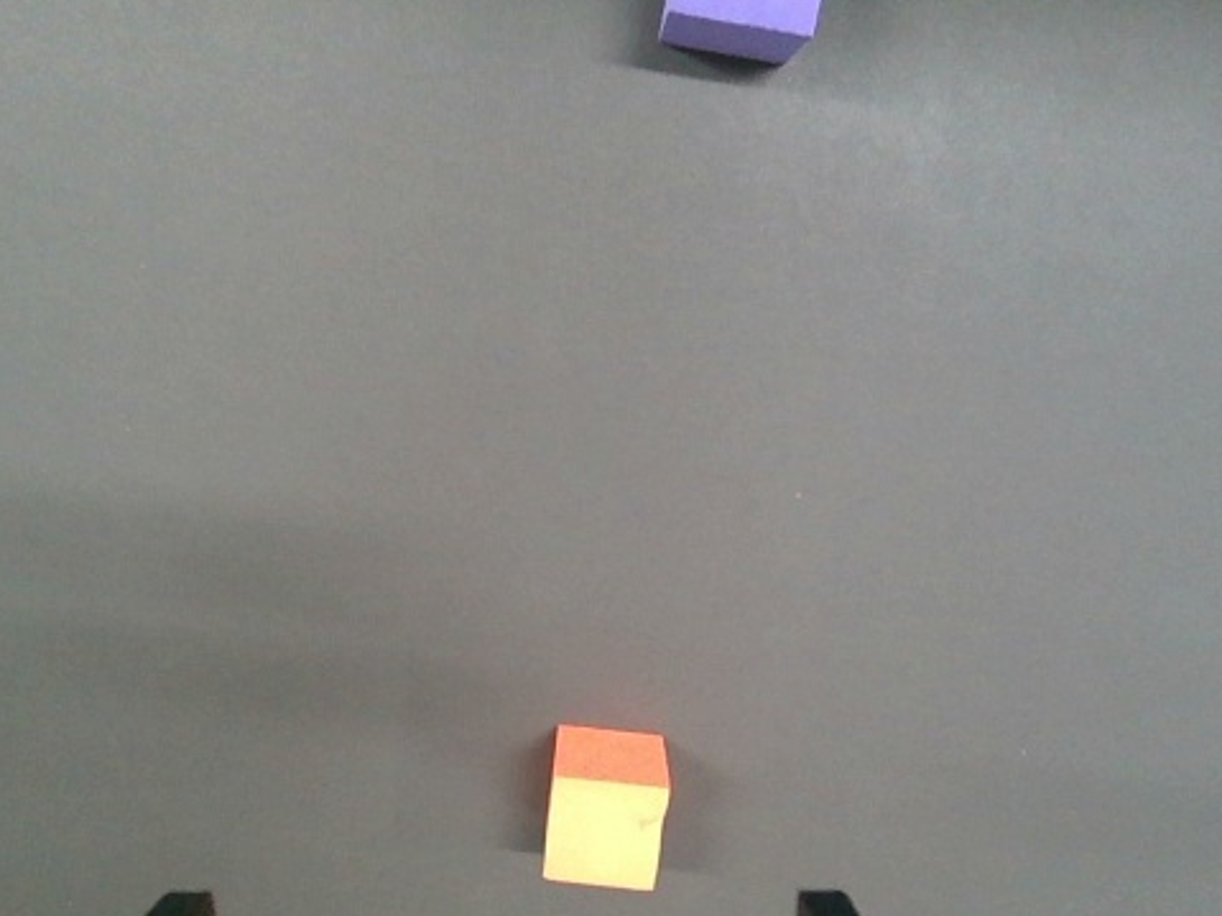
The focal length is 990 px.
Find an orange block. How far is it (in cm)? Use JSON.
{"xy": [608, 810], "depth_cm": 51.0}
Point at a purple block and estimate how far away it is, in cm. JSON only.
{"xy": [748, 6], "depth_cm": 40.2}
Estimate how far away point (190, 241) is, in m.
0.492
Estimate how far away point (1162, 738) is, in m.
0.553
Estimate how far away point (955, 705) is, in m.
0.552
